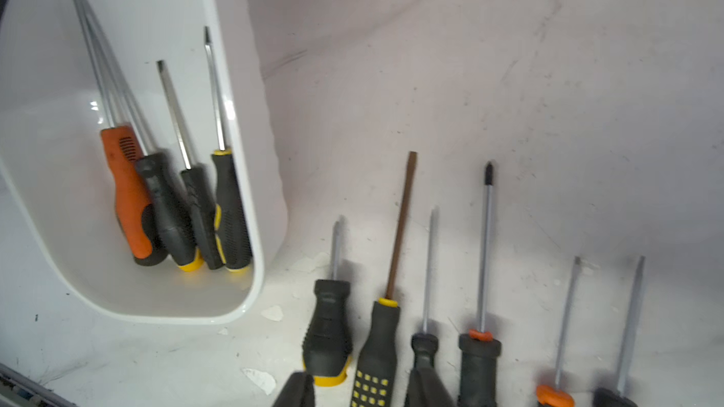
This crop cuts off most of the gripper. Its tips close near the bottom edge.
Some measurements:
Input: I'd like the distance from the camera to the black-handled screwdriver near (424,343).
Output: Approximately 215 mm.
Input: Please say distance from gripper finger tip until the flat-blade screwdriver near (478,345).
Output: Approximately 131 mm.
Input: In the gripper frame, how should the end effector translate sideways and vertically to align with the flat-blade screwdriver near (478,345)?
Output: Right: 69 mm, then down: 76 mm.
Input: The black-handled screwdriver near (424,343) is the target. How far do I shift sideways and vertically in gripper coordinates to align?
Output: Right: 39 mm, then down: 85 mm.
